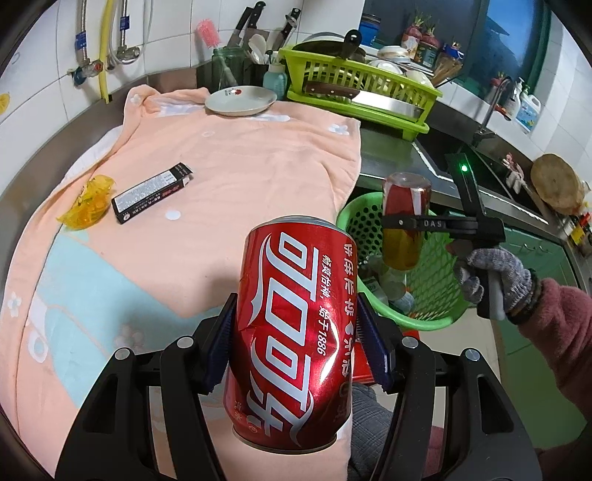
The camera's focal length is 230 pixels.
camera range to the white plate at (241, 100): 0.51 m.
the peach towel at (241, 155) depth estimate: 0.36 m.
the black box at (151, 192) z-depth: 0.26 m.
